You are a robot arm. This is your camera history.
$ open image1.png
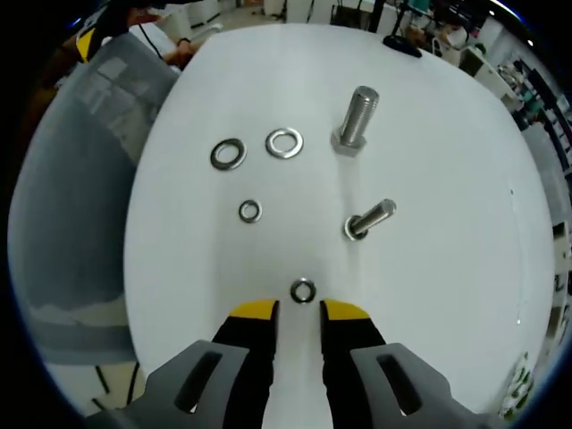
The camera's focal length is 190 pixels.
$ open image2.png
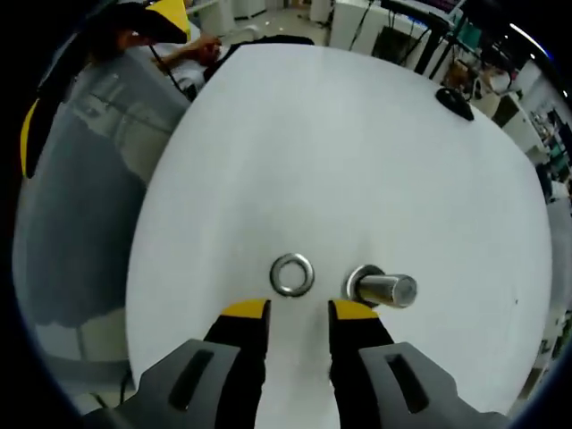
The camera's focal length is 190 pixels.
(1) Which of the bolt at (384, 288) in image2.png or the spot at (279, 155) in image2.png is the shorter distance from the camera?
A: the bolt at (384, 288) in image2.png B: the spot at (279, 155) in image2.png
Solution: A
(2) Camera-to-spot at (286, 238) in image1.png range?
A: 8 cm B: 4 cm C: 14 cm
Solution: C
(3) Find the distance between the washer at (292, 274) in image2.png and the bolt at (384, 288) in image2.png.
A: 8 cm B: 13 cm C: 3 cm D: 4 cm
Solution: A
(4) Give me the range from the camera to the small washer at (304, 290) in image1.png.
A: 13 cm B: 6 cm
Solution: A
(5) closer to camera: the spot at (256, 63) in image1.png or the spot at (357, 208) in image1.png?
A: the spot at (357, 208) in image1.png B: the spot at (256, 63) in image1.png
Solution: A
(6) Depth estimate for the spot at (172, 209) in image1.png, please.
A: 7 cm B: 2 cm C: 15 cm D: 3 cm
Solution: C
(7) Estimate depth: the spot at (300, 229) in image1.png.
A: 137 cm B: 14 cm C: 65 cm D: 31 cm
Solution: B
